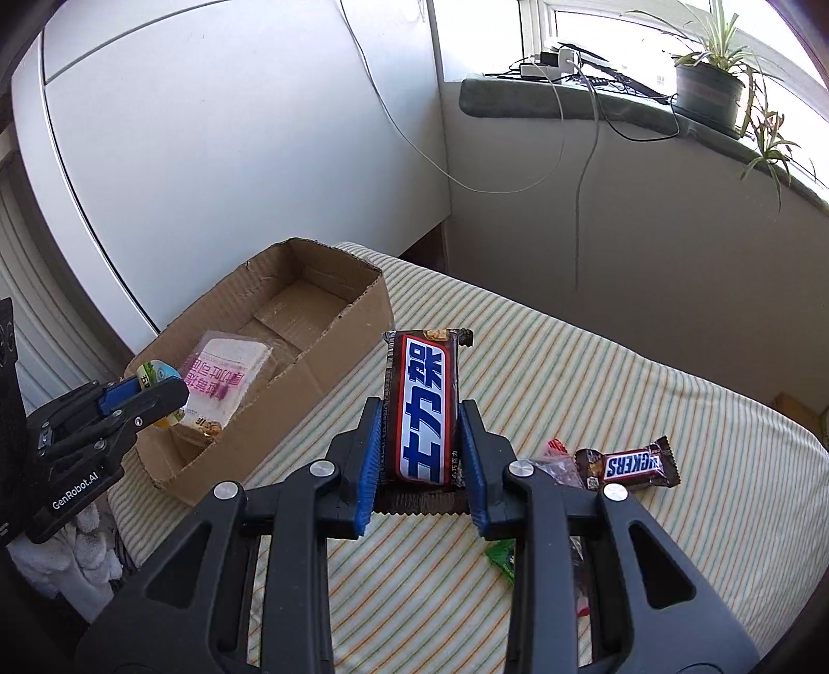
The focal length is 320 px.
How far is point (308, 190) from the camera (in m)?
0.395
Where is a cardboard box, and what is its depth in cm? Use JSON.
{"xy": [317, 303], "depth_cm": 33.8}
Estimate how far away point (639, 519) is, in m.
0.050
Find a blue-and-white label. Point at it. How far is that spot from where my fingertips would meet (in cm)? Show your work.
Where the fingertips would meet: at (419, 415), depth: about 12.9 cm
Blue-and-white label: at (424, 382), depth: about 11.3 cm
Ahead = object depth - fingertip depth = 11.3 - 12.9 = -1.6 cm
Right of the fingertips: about 0.2 cm
Down from the fingertips: about -1.7 cm
Straight-line distance = sqrt(ahead^2 + right^2 + down^2) = sqrt((-1.6)^2 + 0.2^2 + (-1.7)^2) = 2.3 cm
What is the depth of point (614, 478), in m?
0.162
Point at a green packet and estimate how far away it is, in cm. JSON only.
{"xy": [502, 551], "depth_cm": 15.7}
